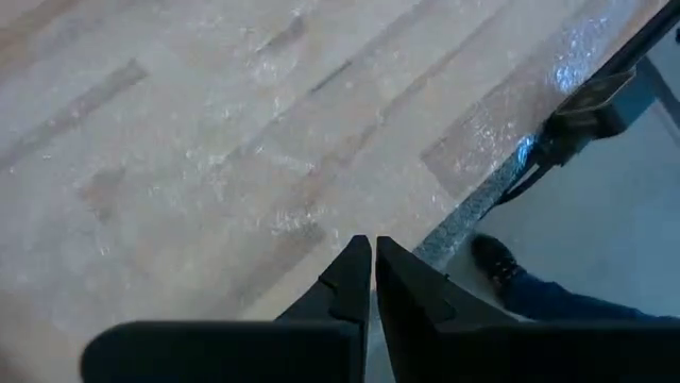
Quick sanity check: the spot at <342, 168> more than 60 centimetres out from the camera? no
Is the spot at <30, 123> further away from the camera than the spot at <563, 90>? no
Relative to the camera, is the spot at <150, 247> nearer than the spot at <353, 246>? no
Any idea how far the spot at <36, 133> is from the spot at <563, 90> in centimeters? 38.4 centimetres
How much distance lies between the spot at <353, 246> and the spot at <290, 111>, point to point in centimeters? 16.9 centimetres
